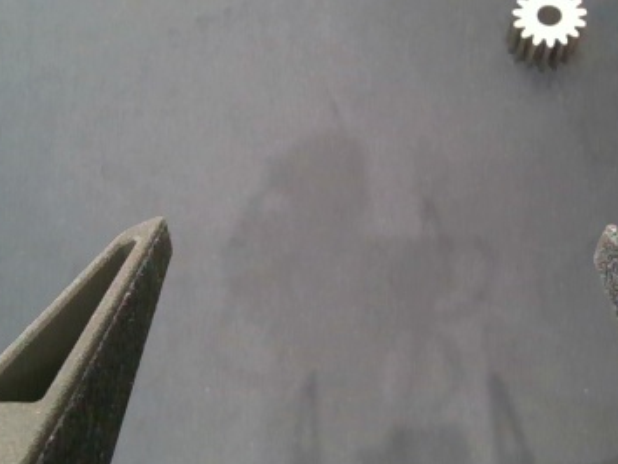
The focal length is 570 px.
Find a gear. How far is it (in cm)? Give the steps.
Location: (549, 23)
Edge pixels: (514, 13), (578, 37)
Size in the image = √((578 - 514)² + (37 - 13)²) = 68 px
Real size ≈ 4.0 cm
Distance = focal length · real size / size in the image = 570 · 4.0 / 68 = 33.5 cm
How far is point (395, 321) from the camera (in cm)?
32.9
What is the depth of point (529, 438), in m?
0.31
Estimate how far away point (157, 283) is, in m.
0.12
